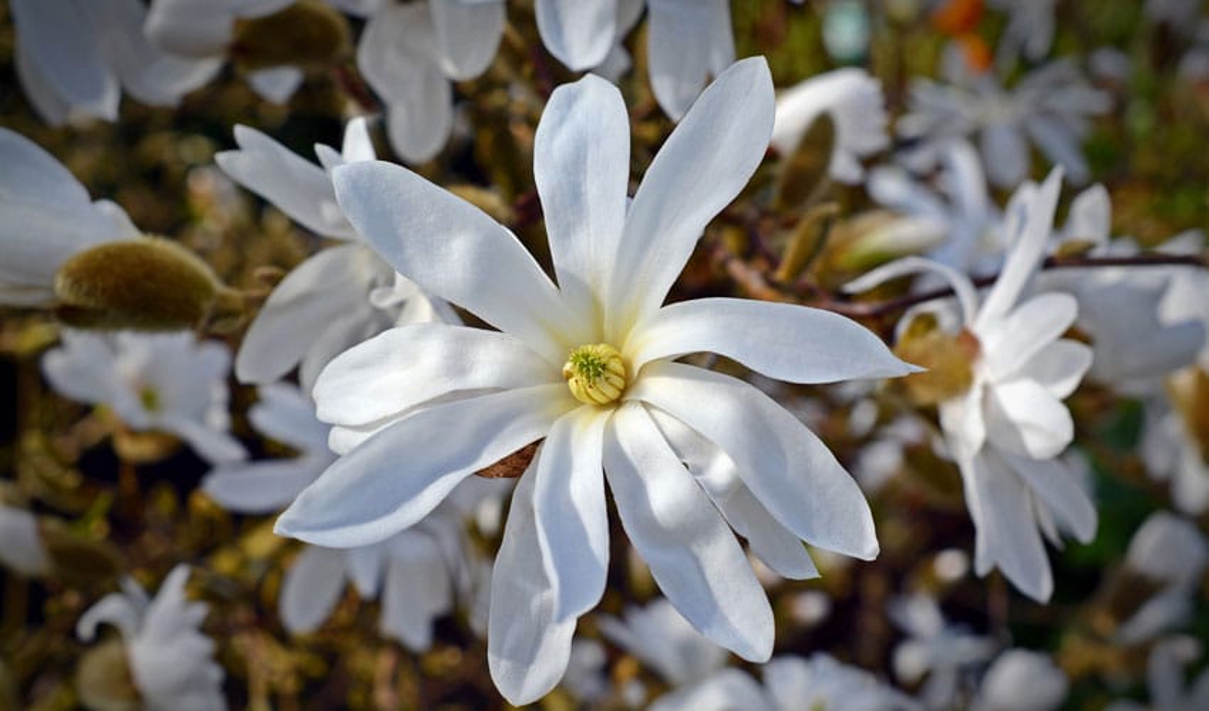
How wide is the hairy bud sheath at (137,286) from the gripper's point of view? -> 0.6 in
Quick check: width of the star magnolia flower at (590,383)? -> About 3.5 in, judging by the image.
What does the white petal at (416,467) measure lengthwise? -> around 1.8 in
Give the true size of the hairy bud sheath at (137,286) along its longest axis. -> 1.2 in.
